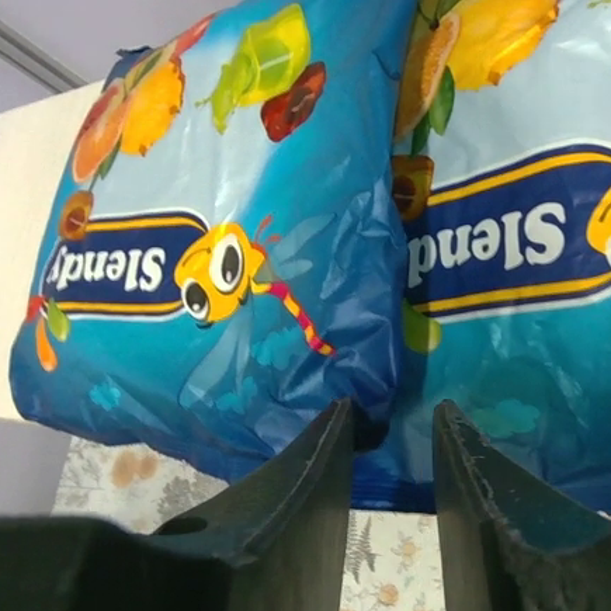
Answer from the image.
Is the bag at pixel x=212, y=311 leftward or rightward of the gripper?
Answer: left
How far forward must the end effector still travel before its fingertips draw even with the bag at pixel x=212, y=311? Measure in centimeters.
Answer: 4.5 centimeters
